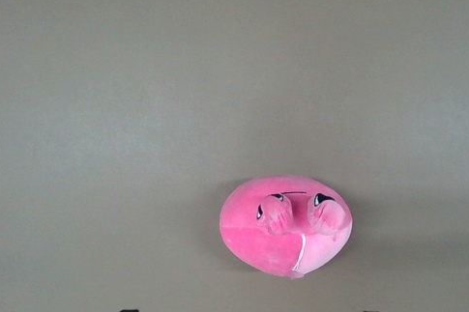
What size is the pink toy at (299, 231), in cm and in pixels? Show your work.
Physical size ≈ 17.4 cm
Edges: (229, 196), (339, 251)
Apparent size = sqrt((339 - 229)^2 + (251 - 196)^2) = 123 px
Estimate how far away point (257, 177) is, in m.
0.615
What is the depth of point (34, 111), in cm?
58.9
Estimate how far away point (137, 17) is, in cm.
58.6
